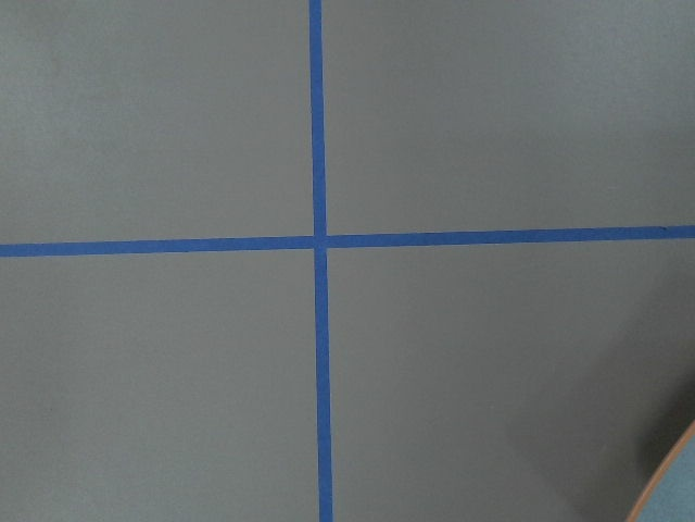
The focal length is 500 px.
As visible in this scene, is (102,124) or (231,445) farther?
(102,124)

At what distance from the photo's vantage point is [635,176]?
1.298ft

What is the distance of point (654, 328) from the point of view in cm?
38.3

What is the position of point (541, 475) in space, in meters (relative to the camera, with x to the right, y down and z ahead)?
(0.144, 0.157, 0.373)

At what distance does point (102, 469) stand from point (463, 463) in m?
0.270

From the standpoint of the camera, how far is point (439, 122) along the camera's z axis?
1.319 feet

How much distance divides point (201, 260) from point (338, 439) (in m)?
0.172

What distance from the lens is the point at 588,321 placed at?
1.261ft

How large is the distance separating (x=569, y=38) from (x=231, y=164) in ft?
0.955

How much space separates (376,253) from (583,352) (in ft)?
0.571

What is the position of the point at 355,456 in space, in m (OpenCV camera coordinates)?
(0.006, 0.144, 0.377)

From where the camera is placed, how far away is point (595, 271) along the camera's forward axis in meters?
0.388

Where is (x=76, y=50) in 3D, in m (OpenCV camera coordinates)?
(-0.221, -0.174, 0.410)

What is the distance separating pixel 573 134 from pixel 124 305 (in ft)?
1.237

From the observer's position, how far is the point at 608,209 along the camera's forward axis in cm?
39.3

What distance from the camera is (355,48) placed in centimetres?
40.9

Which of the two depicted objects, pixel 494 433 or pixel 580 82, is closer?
pixel 494 433

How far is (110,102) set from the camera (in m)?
0.406

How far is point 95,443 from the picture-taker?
0.380 m

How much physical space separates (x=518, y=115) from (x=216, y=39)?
9.90 inches

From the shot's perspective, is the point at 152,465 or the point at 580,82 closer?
the point at 152,465
